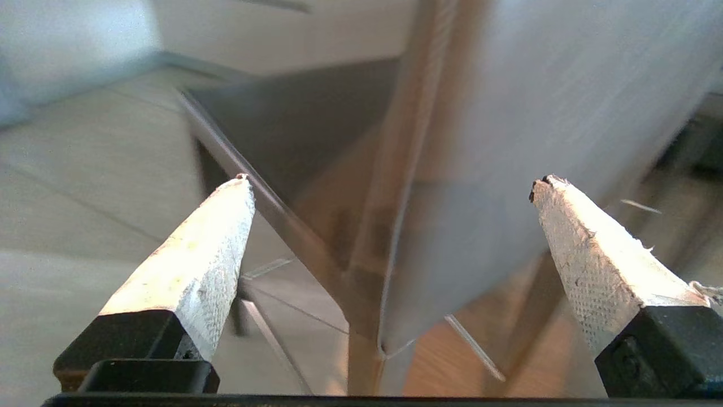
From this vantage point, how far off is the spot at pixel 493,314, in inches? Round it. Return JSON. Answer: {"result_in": 38}
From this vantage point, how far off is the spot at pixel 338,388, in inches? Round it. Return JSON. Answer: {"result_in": 30}
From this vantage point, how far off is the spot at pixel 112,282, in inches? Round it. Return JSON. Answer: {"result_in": 36}
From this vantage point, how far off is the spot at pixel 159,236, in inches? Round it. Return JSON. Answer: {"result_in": 42}
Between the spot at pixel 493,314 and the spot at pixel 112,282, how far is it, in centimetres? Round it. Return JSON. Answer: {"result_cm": 99}
